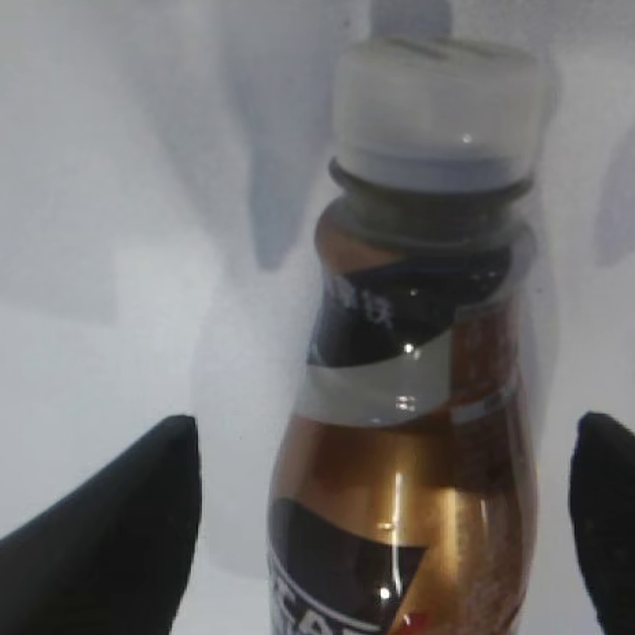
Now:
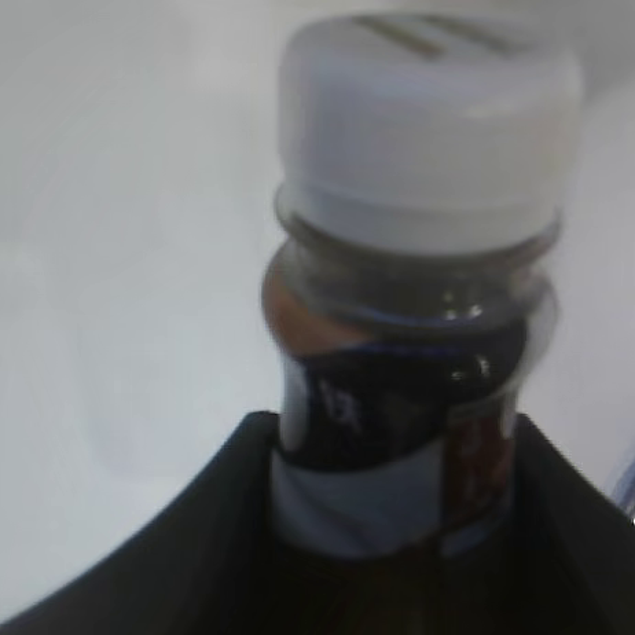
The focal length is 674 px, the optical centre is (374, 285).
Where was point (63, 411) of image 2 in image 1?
out of view
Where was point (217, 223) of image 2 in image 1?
[153, 74]
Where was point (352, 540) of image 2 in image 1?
moved
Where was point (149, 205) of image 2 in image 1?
[29, 43]
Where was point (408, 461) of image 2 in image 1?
moved
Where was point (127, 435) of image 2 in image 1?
[64, 387]
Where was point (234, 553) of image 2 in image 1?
on the gripper
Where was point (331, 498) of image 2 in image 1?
moved
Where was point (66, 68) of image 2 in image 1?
out of view
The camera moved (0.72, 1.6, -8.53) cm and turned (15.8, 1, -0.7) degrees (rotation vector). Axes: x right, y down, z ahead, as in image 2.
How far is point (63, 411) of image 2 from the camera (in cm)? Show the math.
In image 1: out of view, so can't triangulate
Depth ~ 23.5 cm
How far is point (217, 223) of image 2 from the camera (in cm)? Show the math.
In image 1: (153, 74)
Lens distortion: small
With the camera's turn undone = (153, 74) rotated by (-15.8, -1, 0.7) degrees = (152, 263)
Parallax in x = 152 - 217 = -65 px
Pixels from centre = 152 - 374 = -222 px
Depth = (focal length * move right - pixels from centre * move ahead) / parallax = (674 * 0.72 - (-222) * (-8.53)) / (-65) = (485.28 - 1893.66) / (-65) = -1408.38 / (-65) = 21.7 cm
